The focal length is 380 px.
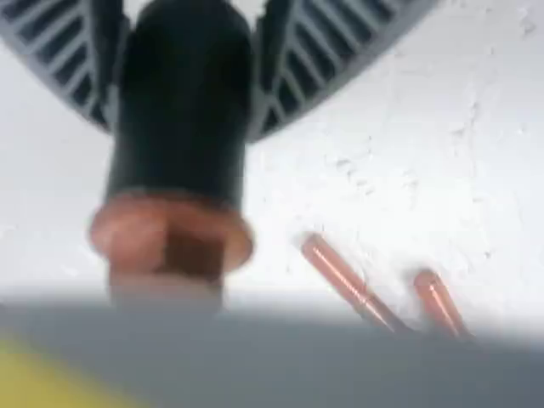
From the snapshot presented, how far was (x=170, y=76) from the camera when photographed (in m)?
0.108

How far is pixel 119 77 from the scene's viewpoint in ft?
0.375

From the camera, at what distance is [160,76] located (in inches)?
4.27

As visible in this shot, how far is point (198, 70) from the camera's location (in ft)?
0.361

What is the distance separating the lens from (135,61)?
0.113m

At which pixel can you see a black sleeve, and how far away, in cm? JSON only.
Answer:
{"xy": [180, 102], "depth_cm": 10.6}

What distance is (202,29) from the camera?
11.5 centimetres
